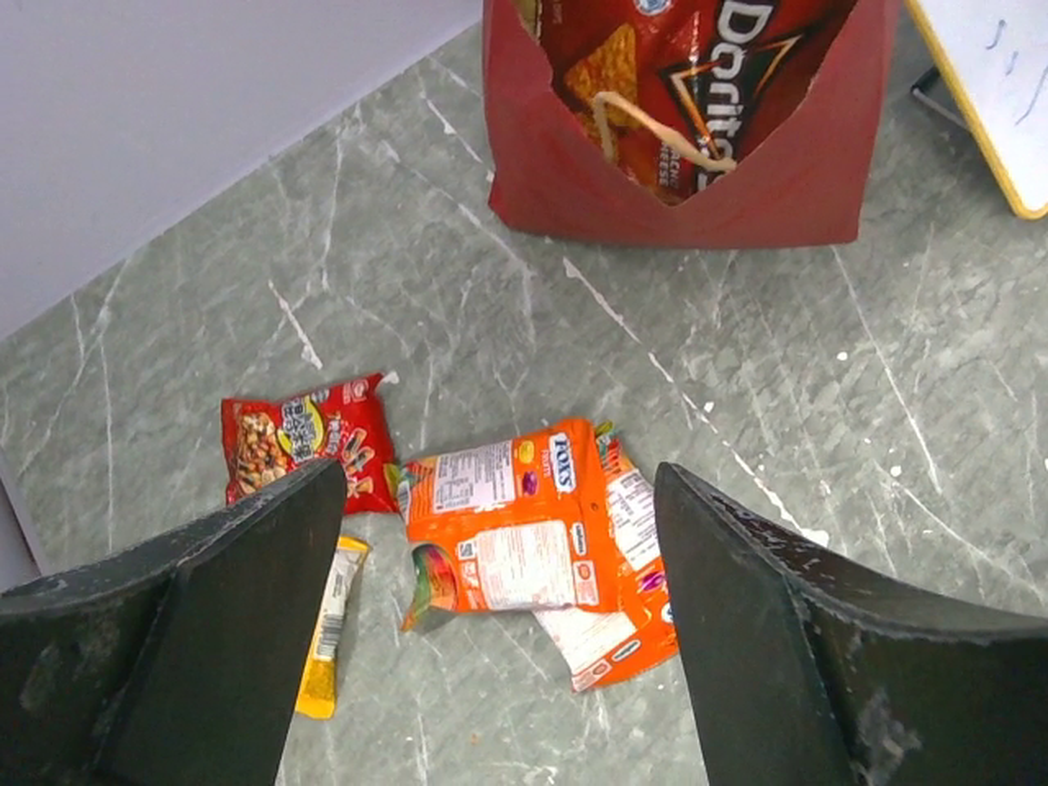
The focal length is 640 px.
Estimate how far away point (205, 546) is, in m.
0.092
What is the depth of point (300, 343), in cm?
56.2
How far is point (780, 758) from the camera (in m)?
0.078
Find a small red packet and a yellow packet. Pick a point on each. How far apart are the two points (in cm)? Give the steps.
Small red packet: pixel (336, 421), depth ≈ 50.3 cm
Yellow packet: pixel (315, 703), depth ≈ 46.3 cm
Gap in the image plane ≈ 20.3 cm
Depth gap = 50.3 - 46.3 = 4.0 cm
Distance = sqrt(gap in the image plane^2 + depth gap^2) = sqrt(20.3^2 + 4.0^2) = 20.7 cm
